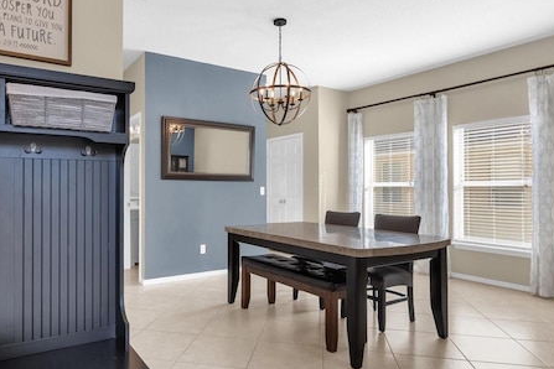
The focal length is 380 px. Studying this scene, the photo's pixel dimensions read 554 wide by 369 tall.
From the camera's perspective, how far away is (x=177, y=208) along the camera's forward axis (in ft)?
14.7

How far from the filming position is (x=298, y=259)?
358 cm

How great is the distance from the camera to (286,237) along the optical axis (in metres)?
2.91

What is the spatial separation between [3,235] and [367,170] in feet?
18.3

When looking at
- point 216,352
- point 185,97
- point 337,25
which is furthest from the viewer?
point 185,97

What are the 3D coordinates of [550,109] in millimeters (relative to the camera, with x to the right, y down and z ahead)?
(2732, -759, 4201)

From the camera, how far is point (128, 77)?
4838mm

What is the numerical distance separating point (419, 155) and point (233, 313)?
327 cm

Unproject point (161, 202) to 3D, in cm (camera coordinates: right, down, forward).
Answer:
(-135, 21, 434)

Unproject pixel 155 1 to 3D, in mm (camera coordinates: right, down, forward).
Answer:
(-1025, -1536, 3107)

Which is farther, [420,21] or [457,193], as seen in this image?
[457,193]

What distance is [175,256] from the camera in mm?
4439

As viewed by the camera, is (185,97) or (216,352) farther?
(185,97)

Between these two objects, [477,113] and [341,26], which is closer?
[341,26]

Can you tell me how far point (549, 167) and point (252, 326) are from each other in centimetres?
336

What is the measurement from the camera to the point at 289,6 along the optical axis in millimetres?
3318

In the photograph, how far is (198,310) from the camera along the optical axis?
3.42 m

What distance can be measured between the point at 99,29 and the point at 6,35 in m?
0.28

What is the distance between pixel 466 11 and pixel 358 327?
116 inches

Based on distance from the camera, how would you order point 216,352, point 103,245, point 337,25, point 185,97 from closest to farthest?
point 103,245 < point 216,352 < point 337,25 < point 185,97

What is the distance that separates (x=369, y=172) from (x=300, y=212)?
1243mm

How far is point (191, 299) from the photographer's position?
12.3 feet

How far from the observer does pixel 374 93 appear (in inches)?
237
